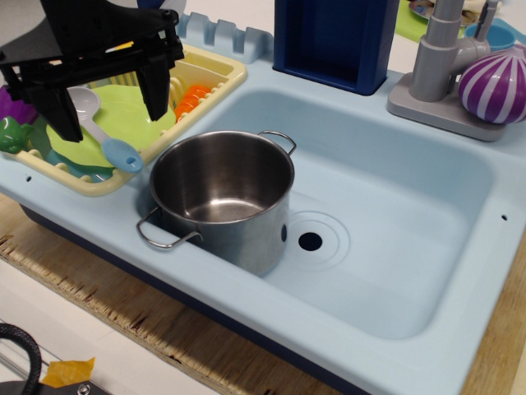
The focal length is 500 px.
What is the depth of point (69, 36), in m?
0.256
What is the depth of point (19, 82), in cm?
27.6
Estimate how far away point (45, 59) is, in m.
0.263
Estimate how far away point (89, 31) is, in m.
0.258
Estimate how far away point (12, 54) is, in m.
0.262
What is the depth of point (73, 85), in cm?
28.8
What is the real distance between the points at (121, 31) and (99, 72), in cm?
2.8
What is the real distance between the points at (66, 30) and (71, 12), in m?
0.010
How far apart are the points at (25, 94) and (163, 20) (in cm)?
8.8
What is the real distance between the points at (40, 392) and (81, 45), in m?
0.183
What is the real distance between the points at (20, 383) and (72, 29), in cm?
18.8
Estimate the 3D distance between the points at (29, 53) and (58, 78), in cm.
2.1
